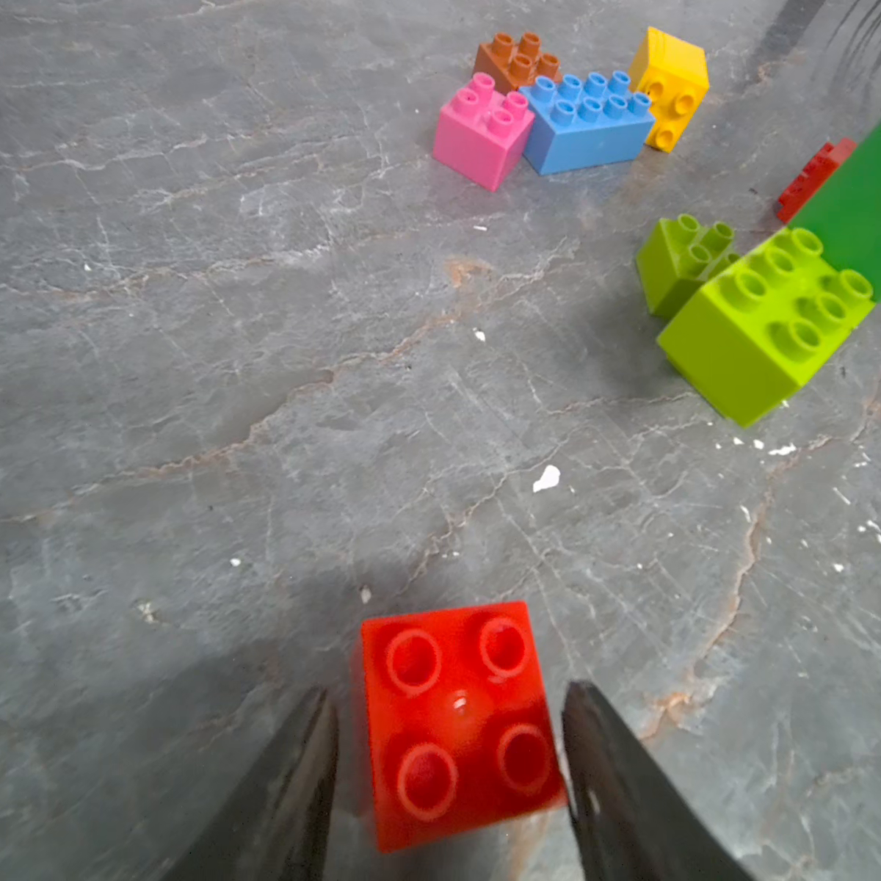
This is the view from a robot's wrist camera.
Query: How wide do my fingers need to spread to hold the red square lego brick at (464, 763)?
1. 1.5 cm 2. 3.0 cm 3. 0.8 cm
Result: 2
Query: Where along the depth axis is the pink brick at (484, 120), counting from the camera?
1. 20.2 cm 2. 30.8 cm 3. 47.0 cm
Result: 1
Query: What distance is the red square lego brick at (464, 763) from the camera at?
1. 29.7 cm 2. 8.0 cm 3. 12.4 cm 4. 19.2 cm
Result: 2
